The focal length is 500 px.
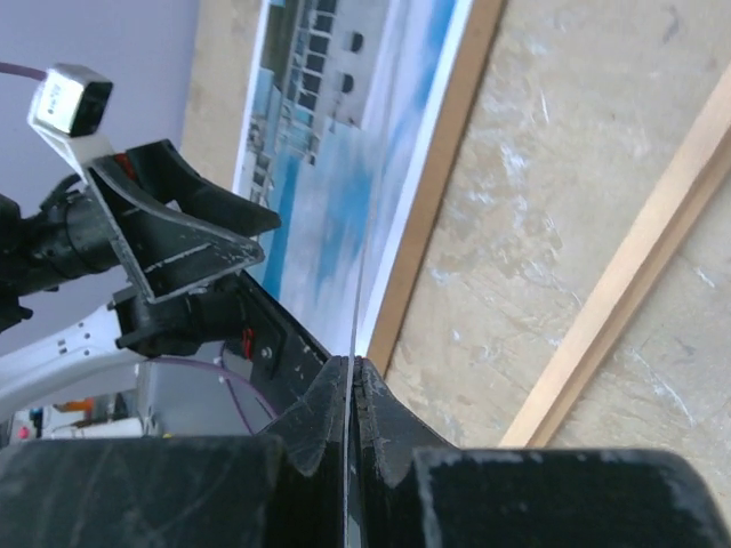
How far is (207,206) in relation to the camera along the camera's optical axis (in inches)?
16.41

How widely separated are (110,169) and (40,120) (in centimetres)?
6.4

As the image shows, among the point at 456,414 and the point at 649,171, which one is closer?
the point at 649,171

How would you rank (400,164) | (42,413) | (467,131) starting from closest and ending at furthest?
(467,131) → (400,164) → (42,413)

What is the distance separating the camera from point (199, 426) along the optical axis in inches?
30.47

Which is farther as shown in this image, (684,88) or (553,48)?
(553,48)

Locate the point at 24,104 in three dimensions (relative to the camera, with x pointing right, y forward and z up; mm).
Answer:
(-443, 634, 220)

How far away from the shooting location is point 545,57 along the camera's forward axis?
309mm

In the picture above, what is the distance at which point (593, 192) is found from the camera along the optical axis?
0.291 m

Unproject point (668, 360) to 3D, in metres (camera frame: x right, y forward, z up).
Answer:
(0.163, 0.265, -0.046)

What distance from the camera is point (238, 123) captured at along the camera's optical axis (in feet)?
2.008

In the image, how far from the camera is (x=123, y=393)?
109.5 cm

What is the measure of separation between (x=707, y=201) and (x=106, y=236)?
373mm

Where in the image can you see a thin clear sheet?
(356, 325)

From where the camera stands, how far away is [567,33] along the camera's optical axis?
0.974ft

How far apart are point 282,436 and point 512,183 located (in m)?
0.287

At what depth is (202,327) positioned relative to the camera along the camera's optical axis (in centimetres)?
57.5

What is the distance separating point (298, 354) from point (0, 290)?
27.9 cm
